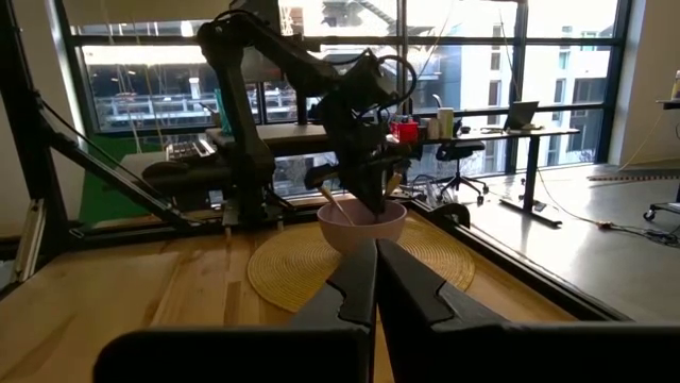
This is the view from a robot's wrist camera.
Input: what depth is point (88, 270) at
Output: Somewhere near 57.0 cm.
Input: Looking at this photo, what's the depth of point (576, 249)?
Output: Estimated at 237.0 cm.
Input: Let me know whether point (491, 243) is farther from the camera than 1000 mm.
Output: no
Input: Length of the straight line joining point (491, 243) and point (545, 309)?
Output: That's roughly 17.9 cm.
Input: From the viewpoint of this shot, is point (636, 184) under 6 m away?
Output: yes
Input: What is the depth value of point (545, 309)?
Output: Somewhere near 41.9 cm.
